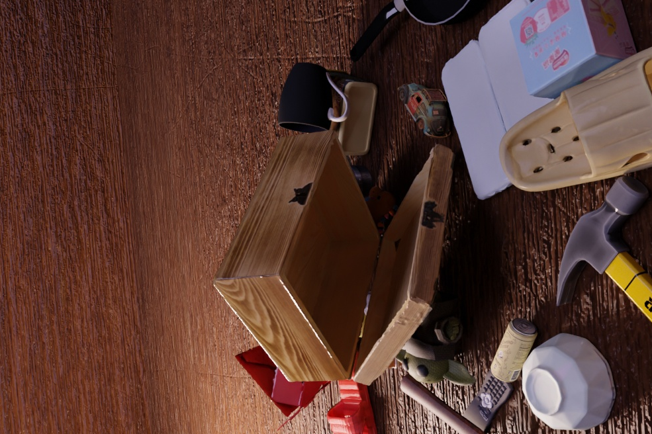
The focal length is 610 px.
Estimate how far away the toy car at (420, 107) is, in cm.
87.7
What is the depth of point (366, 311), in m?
1.000
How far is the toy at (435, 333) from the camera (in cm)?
90.2
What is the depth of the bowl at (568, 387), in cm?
72.1
